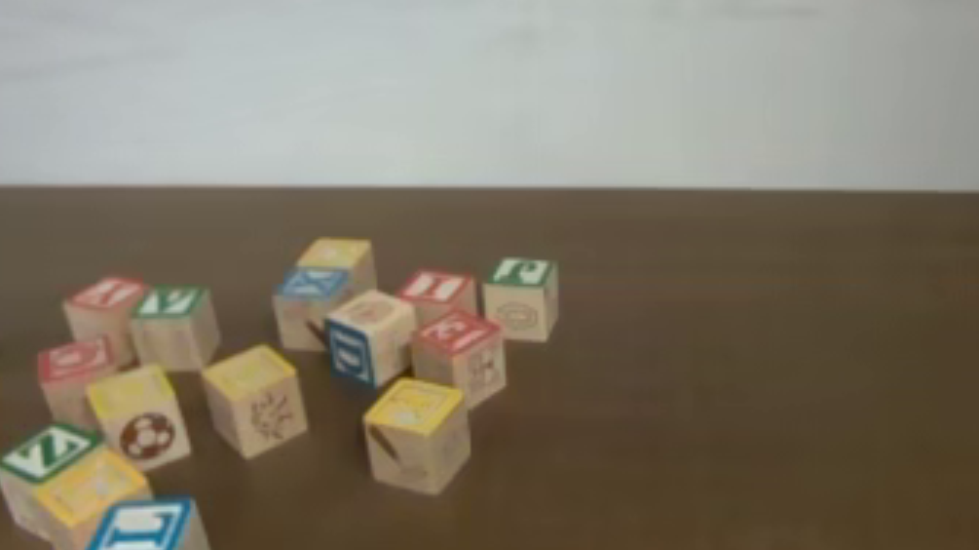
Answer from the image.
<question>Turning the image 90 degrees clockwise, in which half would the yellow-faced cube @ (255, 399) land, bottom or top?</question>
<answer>Top.</answer>
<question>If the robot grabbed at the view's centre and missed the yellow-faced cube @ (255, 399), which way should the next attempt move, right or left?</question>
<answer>Left.</answer>
